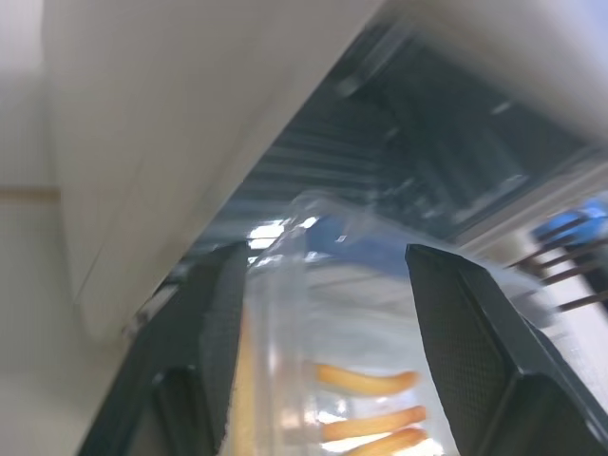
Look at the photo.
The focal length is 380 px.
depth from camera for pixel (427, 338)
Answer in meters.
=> Looks like 0.087 m.
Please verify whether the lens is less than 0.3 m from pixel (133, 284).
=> yes
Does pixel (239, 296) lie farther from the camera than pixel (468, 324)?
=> yes
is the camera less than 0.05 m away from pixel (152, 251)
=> no
